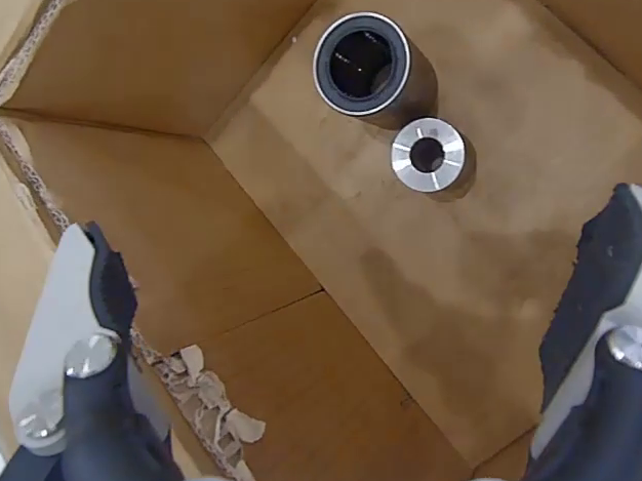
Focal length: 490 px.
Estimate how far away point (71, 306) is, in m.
0.09
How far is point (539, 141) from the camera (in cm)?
27.6
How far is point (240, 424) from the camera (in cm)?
19.0
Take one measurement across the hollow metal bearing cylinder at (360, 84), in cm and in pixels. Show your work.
Actual size ≈ 4.9 cm
Edges: (334, 108), (410, 43)
Apparent size = √((410 - 334)² + (108 - 43)²) = 100 px
